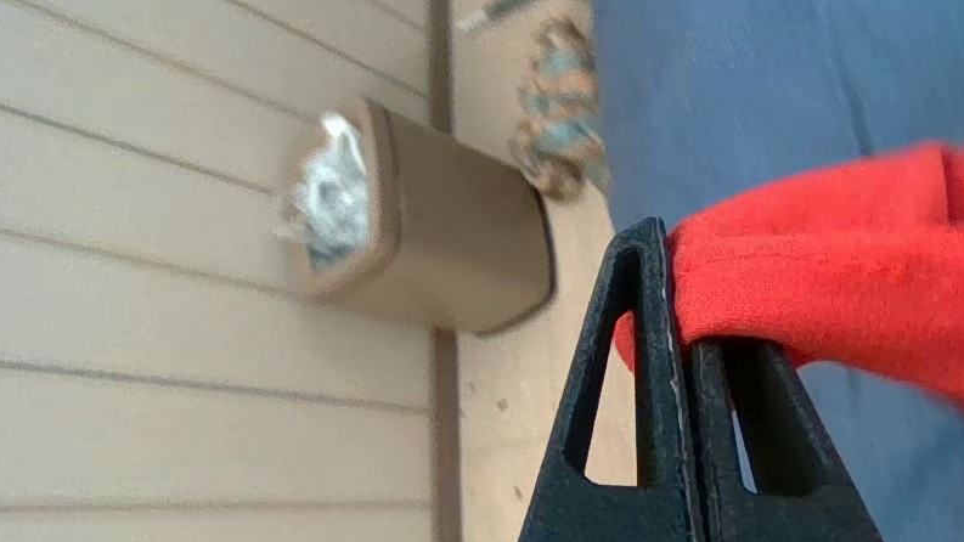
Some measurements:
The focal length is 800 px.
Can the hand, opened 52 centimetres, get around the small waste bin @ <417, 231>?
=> yes
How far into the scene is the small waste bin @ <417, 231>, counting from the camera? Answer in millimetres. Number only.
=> 957
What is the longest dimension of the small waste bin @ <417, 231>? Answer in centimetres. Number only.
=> 37.0
